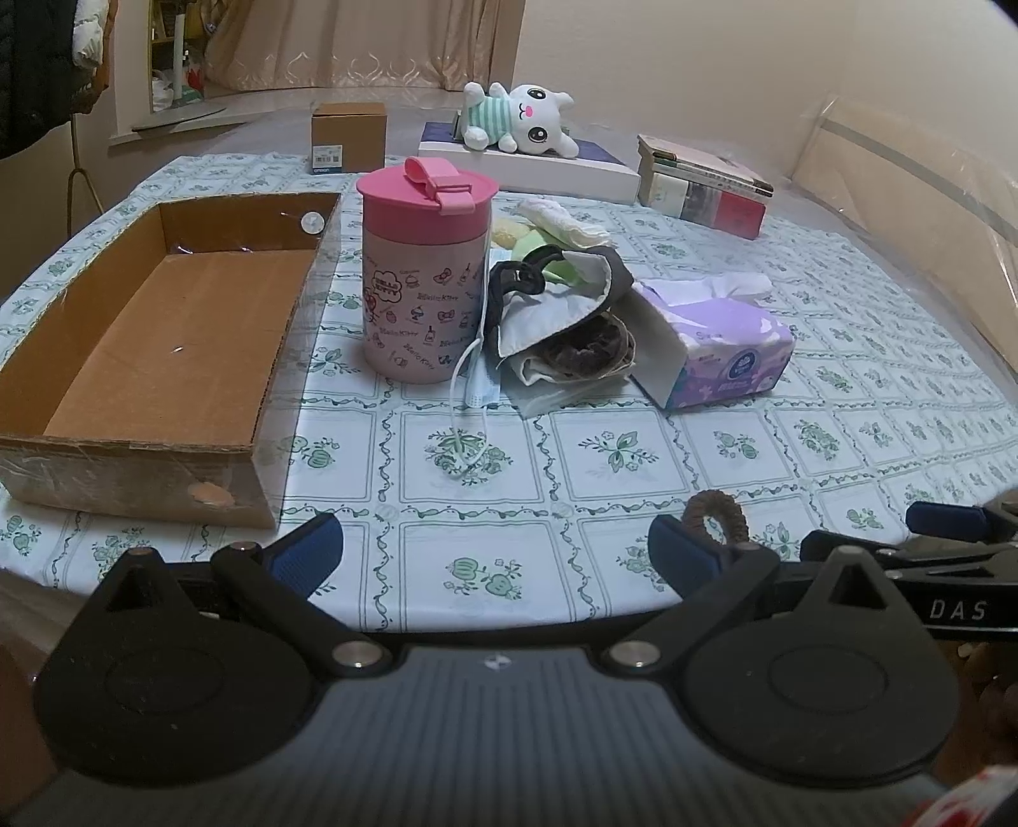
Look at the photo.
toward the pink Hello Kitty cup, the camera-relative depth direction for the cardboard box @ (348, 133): closer
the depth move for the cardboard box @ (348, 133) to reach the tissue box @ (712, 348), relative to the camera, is closer
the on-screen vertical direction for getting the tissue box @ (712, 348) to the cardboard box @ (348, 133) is up
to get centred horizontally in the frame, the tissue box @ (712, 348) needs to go left.
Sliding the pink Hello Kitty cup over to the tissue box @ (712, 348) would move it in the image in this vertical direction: down.
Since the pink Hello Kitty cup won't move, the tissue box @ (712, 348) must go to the left in the image to meet it.
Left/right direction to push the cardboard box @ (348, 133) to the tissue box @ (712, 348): right.
